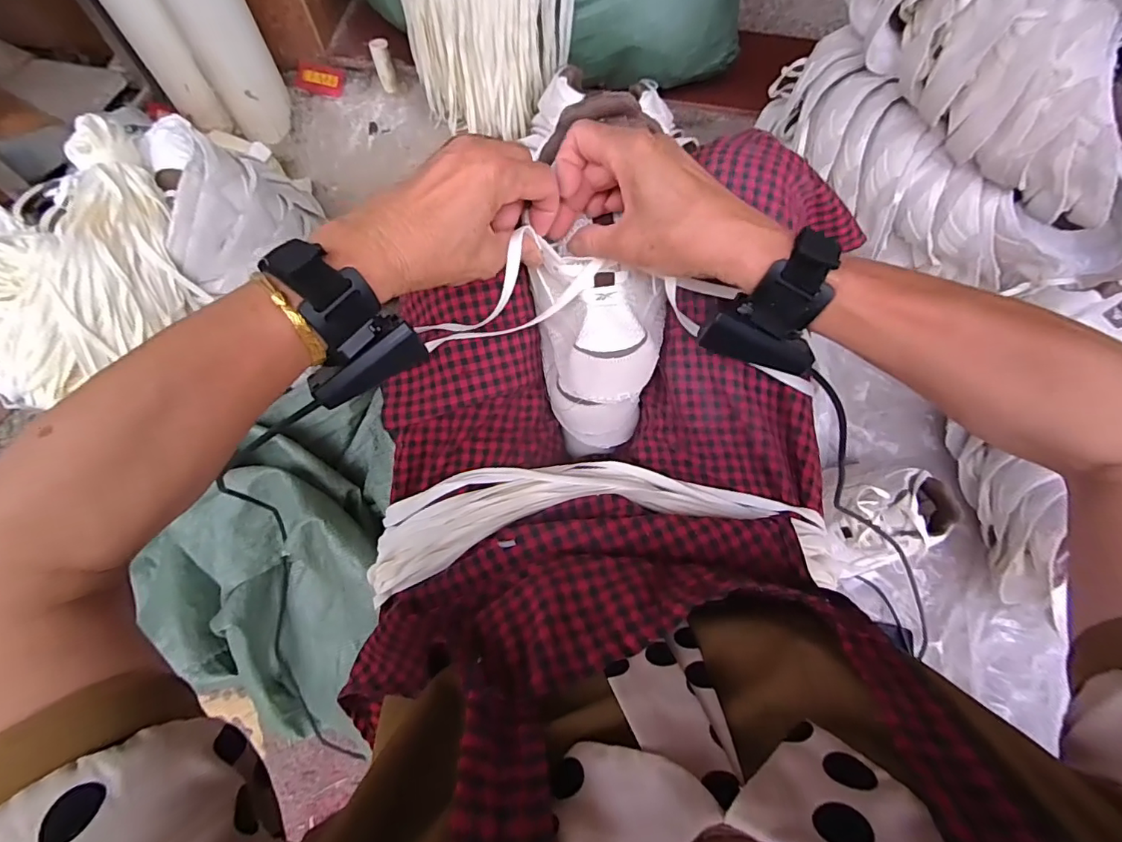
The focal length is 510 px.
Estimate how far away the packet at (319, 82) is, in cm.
96.3
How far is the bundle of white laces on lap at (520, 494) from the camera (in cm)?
38.5
